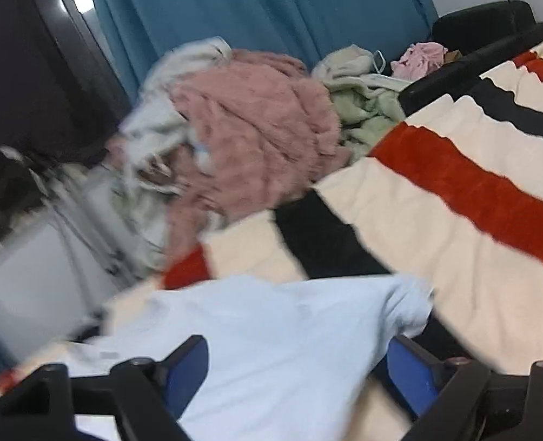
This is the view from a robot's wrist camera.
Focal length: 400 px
The spot at (80, 94) is how far from the spot at (252, 145)? Give it in feet.
about 3.8 feet
depth from camera for the spot at (436, 45)
Give it in feet.
about 4.8 feet
Find the depth of the spot at (193, 228). Give it in feet.
about 4.0 feet
distance from camera to the spot at (128, 59)? Give it in feet.
about 5.0 feet
Assess if the spot at (247, 436) is at a larger distance from the camera than the spot at (252, 145). (Y/N)
N
Please report the distance between the lens and the spot at (521, 172). Give it in feet.
about 1.4 feet
i need the depth for the spot at (80, 94)
Give it in feet.
about 5.7 feet
